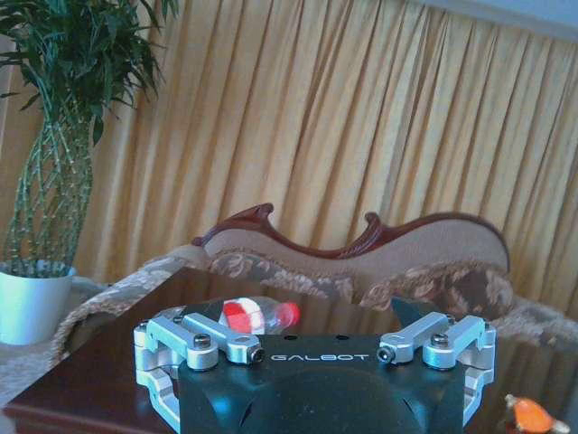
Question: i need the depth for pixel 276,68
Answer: Seen from the camera, pixel 276,68 lies at a depth of 2.31 m.

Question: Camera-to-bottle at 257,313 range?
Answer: The distance between the lens and the bottle at 257,313 is 0.42 m.

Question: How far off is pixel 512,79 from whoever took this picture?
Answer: Measured from the camera, pixel 512,79 is 2.38 m away.

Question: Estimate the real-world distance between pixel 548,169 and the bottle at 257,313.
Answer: The distance separating pixel 548,169 and the bottle at 257,313 is roughly 2.79 m.

